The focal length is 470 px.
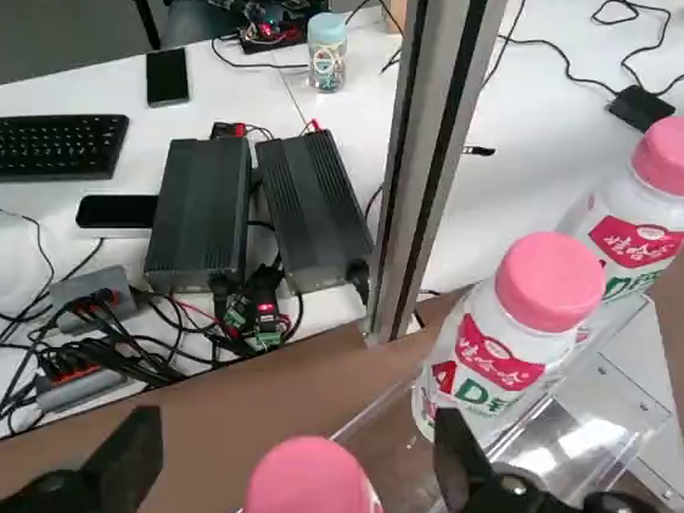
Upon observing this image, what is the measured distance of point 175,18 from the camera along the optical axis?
4.342ft

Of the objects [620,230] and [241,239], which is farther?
[241,239]

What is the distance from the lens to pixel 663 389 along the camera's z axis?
0.416 m

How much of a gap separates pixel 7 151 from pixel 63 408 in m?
0.465

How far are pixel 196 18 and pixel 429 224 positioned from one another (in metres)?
1.204

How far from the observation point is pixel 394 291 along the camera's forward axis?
0.482 metres

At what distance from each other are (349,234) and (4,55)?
233.2cm

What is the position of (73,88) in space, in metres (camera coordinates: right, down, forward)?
(-0.508, -0.318, 0.873)

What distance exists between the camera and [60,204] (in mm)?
718

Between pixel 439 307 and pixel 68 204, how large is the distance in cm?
57.9

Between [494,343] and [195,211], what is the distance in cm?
51.2

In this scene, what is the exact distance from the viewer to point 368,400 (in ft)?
1.799

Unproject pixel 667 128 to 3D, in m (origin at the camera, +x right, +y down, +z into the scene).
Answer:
(0.163, -0.064, 0.241)

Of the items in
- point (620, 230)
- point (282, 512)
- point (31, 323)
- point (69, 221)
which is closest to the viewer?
point (282, 512)

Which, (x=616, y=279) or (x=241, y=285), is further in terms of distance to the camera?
(x=241, y=285)

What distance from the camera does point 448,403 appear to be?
0.282 m

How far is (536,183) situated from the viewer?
0.748m

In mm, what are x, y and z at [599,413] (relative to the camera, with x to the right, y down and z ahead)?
(264, 162, 489)

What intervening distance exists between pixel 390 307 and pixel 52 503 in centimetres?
43.5

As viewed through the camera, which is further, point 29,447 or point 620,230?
point 29,447

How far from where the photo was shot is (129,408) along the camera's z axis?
538 mm

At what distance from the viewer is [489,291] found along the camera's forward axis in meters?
0.216

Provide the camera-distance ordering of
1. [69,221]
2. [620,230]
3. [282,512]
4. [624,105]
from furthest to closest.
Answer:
1. [624,105]
2. [69,221]
3. [620,230]
4. [282,512]
